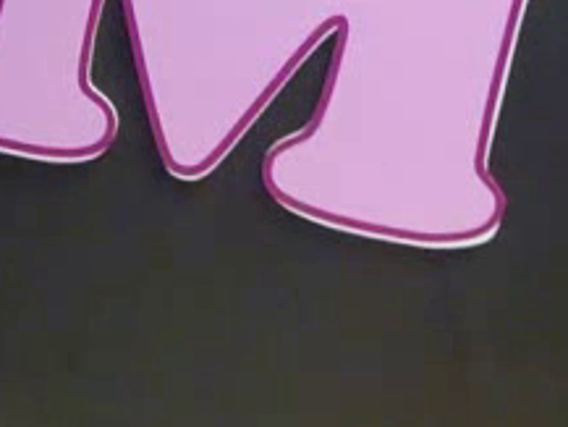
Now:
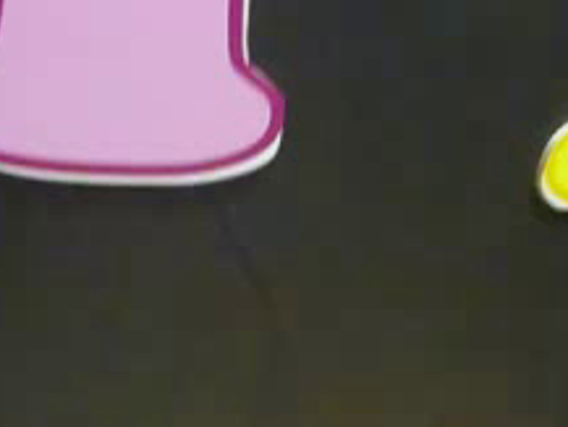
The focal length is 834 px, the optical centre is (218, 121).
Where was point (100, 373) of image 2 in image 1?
[321, 381]
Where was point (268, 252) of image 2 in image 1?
[469, 312]
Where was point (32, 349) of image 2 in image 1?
[278, 353]
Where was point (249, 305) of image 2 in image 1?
[445, 348]
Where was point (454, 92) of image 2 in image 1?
out of view
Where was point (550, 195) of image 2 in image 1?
out of view
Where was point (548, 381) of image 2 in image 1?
out of view
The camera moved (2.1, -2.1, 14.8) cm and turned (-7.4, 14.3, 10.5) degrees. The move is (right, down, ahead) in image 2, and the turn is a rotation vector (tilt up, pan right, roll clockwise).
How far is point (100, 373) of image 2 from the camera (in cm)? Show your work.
In image 1: (321, 381)
Lens distortion: too large to triangulate
Depth ≈ 39.5 cm
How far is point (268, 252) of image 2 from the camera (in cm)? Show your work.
In image 1: (469, 312)
Lens distortion: too large to triangulate
Depth ≈ 38.9 cm
